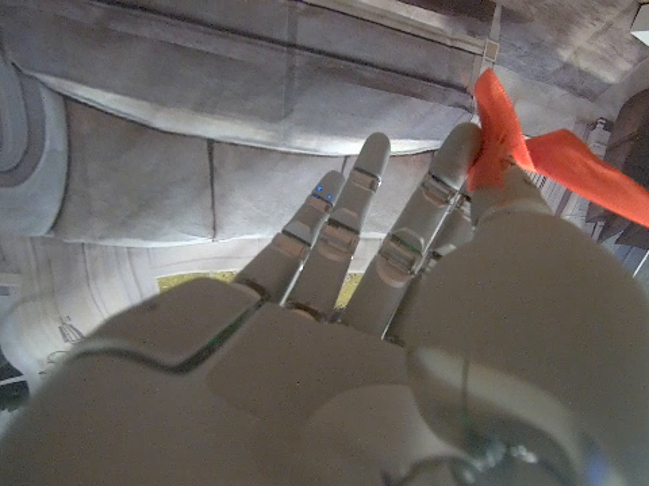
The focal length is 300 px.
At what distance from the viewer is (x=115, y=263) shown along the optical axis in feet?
1.546

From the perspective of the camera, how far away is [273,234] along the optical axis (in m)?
0.522

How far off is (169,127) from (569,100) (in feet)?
2.246

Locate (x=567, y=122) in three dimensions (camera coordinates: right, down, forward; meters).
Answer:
(0.482, -0.223, 0.538)

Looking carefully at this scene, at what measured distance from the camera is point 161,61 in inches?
15.73

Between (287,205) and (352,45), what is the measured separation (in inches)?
9.08

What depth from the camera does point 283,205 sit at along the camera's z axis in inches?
19.40

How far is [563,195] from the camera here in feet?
1.969

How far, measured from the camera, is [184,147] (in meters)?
0.427

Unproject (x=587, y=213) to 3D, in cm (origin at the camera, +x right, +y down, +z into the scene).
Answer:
(65.9, -6.8, 66.4)

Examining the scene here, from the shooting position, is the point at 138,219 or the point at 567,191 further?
the point at 567,191

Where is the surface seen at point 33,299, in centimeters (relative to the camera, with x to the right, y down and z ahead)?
(-38.9, 7.2, 47.5)

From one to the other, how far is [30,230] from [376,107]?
479 millimetres

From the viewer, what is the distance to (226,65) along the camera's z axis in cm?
40.7

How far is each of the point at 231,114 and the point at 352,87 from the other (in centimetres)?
16.5

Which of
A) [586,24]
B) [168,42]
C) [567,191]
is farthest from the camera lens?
[567,191]

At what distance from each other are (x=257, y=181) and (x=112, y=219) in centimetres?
19.0

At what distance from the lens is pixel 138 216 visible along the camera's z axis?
0.449m

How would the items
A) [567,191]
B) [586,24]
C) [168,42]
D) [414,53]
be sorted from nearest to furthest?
[168,42], [414,53], [586,24], [567,191]

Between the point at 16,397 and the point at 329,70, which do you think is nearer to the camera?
the point at 329,70

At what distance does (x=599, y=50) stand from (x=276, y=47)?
61.1 centimetres

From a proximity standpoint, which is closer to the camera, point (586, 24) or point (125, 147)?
point (125, 147)

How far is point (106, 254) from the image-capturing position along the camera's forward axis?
18.26 inches
